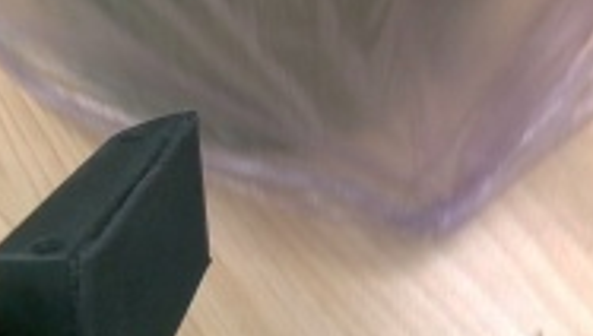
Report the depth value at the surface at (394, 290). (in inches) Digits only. 8.8
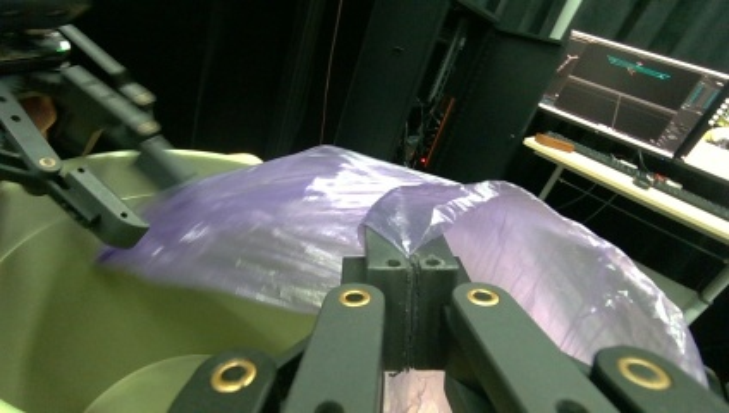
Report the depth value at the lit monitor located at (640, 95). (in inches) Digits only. 61.0
